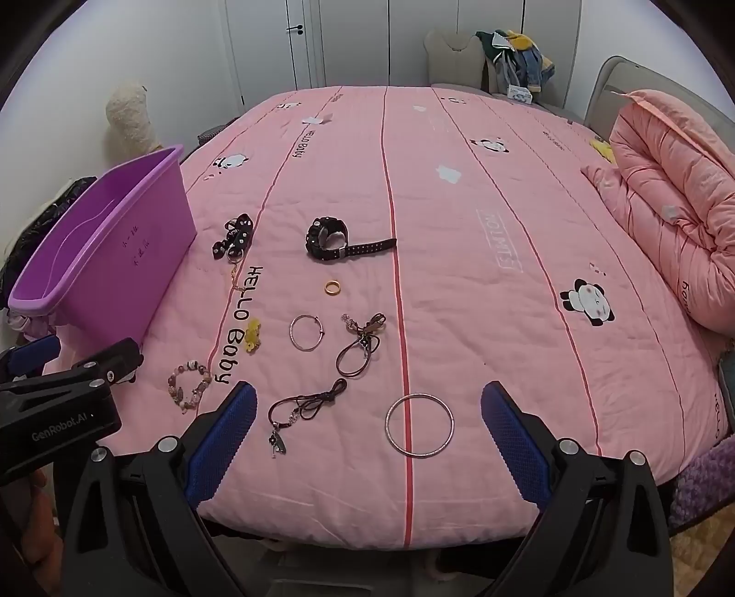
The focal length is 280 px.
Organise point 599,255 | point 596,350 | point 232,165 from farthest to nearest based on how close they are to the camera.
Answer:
point 232,165, point 599,255, point 596,350

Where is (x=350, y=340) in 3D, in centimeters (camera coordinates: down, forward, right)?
(3.2, 33.4, -2.3)

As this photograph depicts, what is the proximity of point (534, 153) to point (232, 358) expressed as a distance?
3.203ft

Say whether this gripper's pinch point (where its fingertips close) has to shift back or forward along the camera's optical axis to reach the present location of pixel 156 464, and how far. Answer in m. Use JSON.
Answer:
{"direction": "back", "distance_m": 0.076}

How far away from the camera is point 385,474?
0.245 meters

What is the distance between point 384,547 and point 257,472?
154 mm

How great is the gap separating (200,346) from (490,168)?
2.344ft

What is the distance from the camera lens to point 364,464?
0.251 metres

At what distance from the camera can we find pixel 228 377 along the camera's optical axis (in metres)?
0.303

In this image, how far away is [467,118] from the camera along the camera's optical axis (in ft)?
2.730

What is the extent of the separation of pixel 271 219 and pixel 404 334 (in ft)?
1.065

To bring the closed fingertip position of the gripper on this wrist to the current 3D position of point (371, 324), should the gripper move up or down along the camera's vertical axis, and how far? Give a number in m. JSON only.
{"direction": "up", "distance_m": 0.023}

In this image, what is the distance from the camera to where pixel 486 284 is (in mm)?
380

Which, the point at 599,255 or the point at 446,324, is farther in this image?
the point at 599,255

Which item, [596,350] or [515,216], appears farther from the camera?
[515,216]

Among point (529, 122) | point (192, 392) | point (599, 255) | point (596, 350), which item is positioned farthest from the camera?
point (529, 122)

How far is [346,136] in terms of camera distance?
693mm

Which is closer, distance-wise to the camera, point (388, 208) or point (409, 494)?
point (409, 494)

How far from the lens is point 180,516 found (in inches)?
1.57

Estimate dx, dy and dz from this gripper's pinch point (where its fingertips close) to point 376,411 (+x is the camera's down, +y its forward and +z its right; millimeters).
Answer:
(67, 155, 6)

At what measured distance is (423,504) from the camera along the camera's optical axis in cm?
22.7

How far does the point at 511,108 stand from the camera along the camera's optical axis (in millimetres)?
1017

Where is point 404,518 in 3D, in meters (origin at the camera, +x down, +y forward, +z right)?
(0.200, 0.221, 0.034)

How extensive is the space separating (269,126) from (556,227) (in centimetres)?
93.1

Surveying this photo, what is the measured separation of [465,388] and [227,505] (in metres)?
0.296

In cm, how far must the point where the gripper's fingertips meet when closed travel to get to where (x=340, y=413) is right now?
17.1

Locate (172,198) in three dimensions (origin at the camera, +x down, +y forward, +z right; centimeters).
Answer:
(-18.6, 34.7, -31.9)
